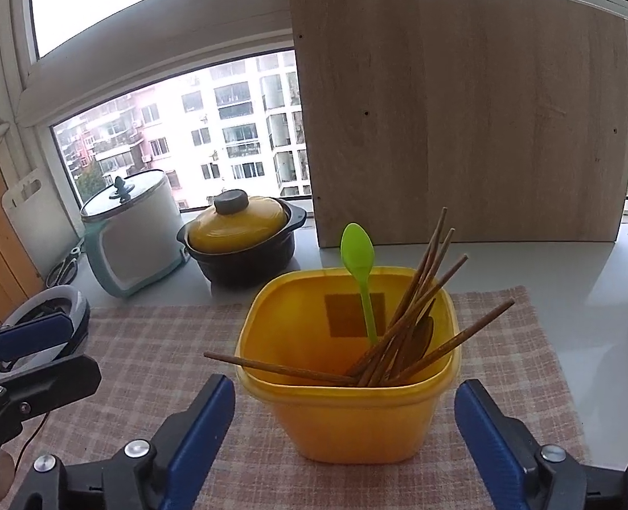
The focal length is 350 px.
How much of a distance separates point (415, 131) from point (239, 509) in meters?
0.498

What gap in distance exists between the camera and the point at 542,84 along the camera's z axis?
0.386 meters

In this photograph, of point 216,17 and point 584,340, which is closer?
point 584,340

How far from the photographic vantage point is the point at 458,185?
48.4 centimetres

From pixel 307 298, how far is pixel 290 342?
0.043 meters

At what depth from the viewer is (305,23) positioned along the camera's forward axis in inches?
15.91

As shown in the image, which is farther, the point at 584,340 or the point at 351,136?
the point at 351,136

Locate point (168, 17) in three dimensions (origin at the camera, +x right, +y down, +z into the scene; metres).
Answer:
(-0.239, -0.384, 0.431)

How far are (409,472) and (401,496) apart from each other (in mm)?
23

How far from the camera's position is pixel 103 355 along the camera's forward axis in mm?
426

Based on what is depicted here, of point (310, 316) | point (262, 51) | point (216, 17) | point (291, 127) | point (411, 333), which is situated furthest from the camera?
point (291, 127)

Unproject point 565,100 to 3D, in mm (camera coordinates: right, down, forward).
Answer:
(366, -244, 387)

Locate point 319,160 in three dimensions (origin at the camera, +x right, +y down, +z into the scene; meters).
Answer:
(0.006, -0.138, 0.498)

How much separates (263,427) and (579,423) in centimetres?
32.2

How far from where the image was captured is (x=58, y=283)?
607mm

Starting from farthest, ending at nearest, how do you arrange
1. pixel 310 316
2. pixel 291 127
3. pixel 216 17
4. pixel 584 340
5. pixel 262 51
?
pixel 291 127
pixel 262 51
pixel 216 17
pixel 584 340
pixel 310 316

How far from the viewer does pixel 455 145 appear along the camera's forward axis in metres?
0.457

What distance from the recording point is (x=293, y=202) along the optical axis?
2.167ft

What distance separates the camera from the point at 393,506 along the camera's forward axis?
0.230 metres

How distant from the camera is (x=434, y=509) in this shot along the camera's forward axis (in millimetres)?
219

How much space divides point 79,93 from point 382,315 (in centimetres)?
66.3

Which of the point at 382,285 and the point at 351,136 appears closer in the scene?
the point at 382,285

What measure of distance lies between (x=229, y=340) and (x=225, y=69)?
45.5 centimetres
